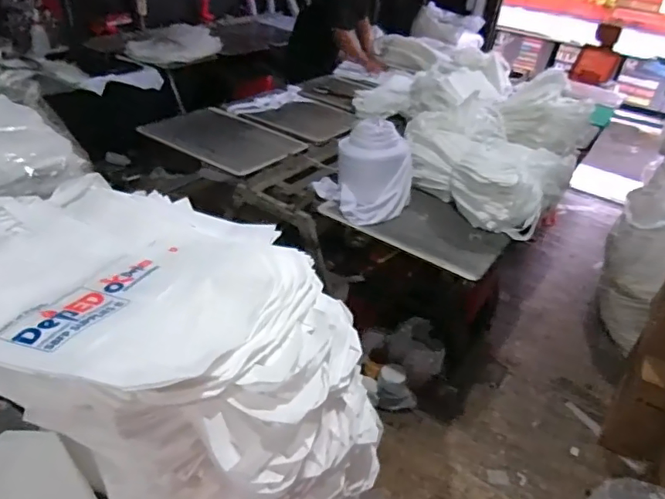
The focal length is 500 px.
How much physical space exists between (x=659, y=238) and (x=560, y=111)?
2.401 feet

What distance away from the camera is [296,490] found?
57.2 cm

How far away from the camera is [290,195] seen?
1.794 m

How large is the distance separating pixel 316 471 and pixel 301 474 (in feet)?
0.063

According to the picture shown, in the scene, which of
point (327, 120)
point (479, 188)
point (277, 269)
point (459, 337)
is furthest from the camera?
point (327, 120)

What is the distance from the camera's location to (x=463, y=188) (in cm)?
162.8

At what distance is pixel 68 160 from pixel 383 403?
4.497 feet

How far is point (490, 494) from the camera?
1.719m

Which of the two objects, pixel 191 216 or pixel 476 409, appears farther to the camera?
pixel 476 409

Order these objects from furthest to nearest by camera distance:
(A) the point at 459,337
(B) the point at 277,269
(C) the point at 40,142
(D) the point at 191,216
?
(A) the point at 459,337, (C) the point at 40,142, (D) the point at 191,216, (B) the point at 277,269

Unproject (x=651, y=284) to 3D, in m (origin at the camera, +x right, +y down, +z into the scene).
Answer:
(1.380, 0.154, 2.125)

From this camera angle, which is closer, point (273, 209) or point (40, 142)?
point (40, 142)

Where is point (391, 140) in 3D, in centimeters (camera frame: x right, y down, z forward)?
(18.9, -34.0, 159.9)

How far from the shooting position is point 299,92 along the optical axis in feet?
8.727

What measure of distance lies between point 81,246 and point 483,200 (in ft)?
4.003

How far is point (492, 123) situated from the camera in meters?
1.828

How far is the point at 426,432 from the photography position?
1.933m

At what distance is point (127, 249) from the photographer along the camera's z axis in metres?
0.804

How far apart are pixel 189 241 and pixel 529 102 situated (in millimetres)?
1563

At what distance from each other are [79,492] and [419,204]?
1311 mm

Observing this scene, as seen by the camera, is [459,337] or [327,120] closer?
[459,337]

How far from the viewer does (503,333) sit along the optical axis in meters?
2.485

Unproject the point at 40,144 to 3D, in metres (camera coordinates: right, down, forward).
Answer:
(-0.775, -0.277, 1.364)
